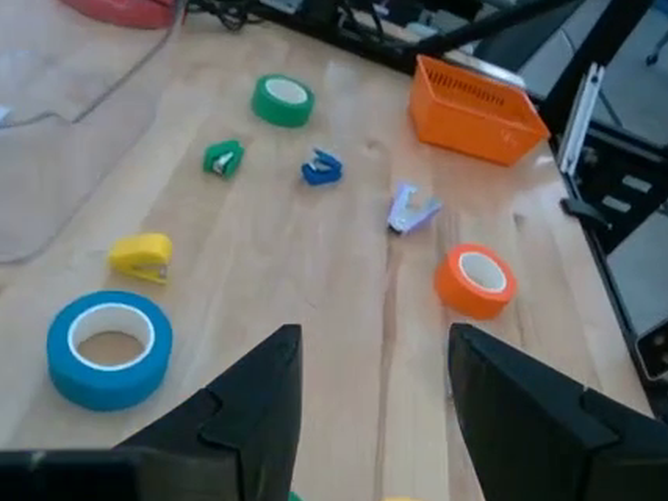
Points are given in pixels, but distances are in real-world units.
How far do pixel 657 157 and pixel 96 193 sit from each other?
77.8 centimetres

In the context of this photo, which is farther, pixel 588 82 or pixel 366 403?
pixel 588 82

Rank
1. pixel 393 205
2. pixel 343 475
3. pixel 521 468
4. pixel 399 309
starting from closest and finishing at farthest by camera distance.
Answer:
pixel 521 468, pixel 343 475, pixel 399 309, pixel 393 205

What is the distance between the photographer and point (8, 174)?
0.249 meters

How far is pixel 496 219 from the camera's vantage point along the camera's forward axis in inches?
20.49

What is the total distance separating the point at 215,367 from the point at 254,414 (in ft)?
0.800

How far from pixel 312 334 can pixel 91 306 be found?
13.8 centimetres

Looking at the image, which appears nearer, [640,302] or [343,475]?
[343,475]

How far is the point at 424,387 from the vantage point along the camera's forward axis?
341mm

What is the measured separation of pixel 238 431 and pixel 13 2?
605mm

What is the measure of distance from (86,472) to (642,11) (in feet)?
2.554

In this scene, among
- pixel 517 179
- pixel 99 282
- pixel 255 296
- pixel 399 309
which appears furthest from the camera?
pixel 517 179

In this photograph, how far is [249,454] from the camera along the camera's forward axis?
6.2 centimetres

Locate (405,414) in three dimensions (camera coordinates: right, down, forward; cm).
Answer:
(4.5, 10.4, 32.2)

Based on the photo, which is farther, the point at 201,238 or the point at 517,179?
the point at 517,179

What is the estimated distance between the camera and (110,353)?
279 millimetres

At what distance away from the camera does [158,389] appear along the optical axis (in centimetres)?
27.7

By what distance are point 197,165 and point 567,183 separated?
459 mm

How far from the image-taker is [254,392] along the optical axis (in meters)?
0.074

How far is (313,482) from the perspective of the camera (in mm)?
270

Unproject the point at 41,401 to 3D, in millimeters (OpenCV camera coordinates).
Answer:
(-148, 77, 252)

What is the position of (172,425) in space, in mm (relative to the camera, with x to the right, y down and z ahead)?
(-20, 22, 64)

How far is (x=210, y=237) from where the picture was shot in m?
0.371
